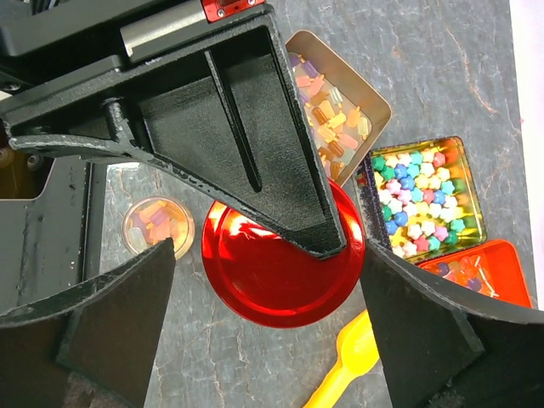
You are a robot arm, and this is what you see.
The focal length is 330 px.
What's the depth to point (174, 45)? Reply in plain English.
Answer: From the lens, point (174, 45) is about 4.1 in away.
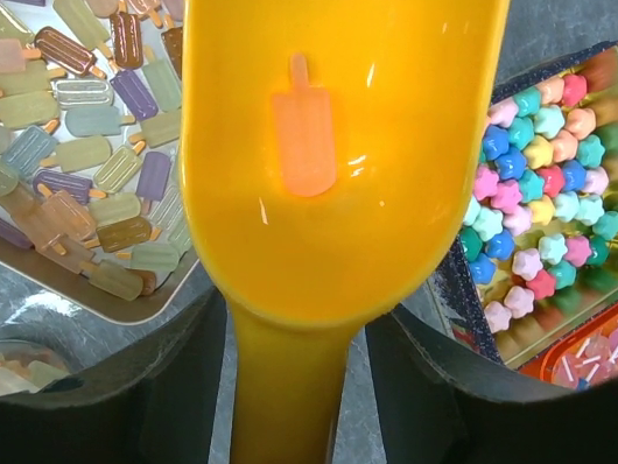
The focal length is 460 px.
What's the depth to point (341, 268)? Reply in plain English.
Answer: From the lens, point (341, 268) is about 3.8 in away.
